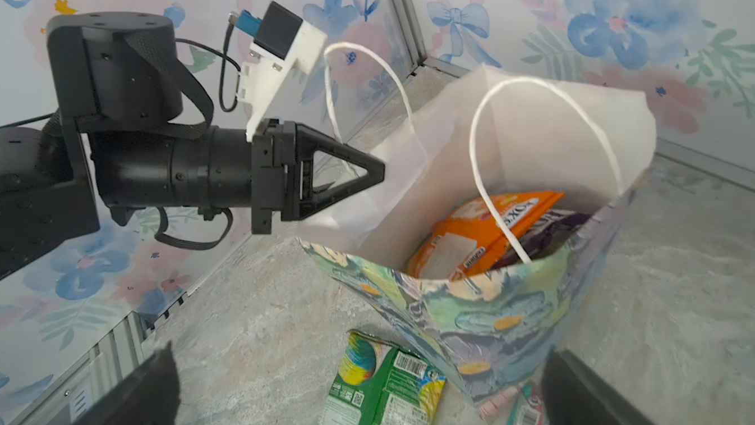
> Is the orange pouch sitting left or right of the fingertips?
Right.
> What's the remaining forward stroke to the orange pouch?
194 mm.
